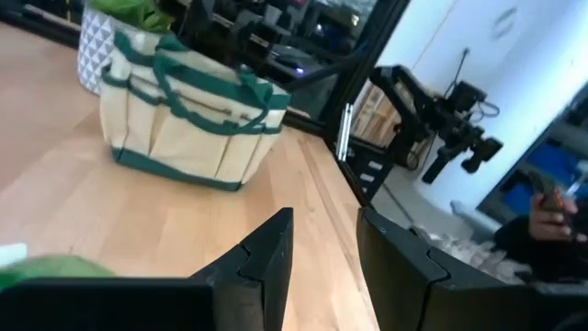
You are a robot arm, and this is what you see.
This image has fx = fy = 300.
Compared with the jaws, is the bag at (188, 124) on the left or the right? left
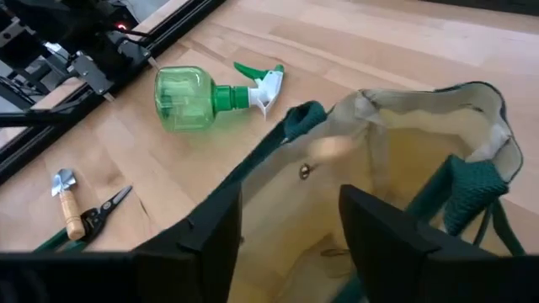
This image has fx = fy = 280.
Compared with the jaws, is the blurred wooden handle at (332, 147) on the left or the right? right
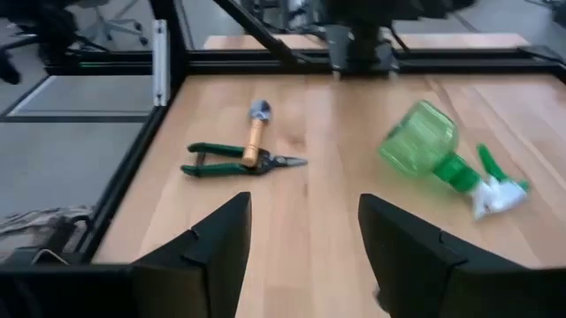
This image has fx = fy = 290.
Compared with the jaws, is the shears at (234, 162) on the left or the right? left
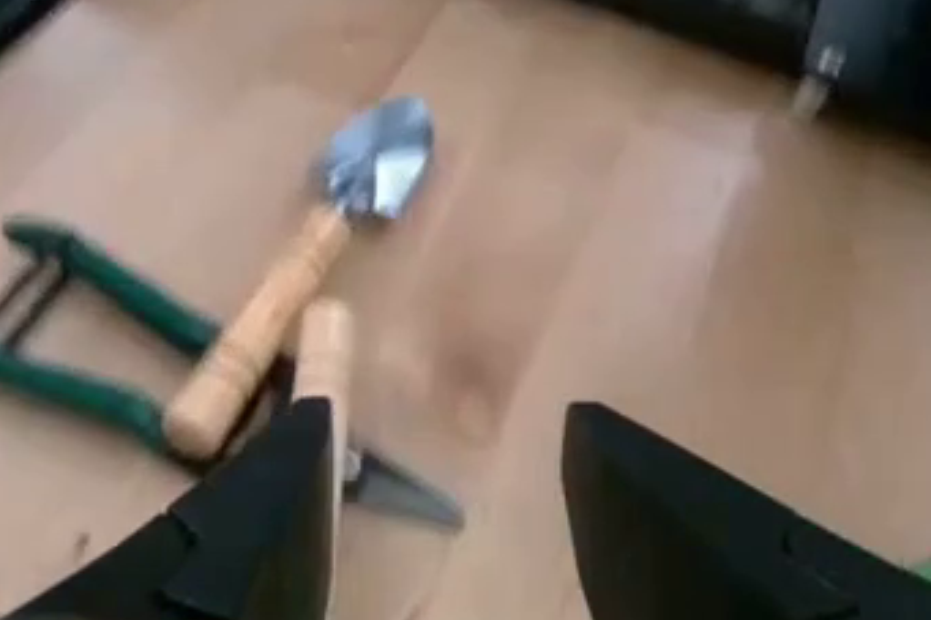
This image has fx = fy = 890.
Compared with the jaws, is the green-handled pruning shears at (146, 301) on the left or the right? left
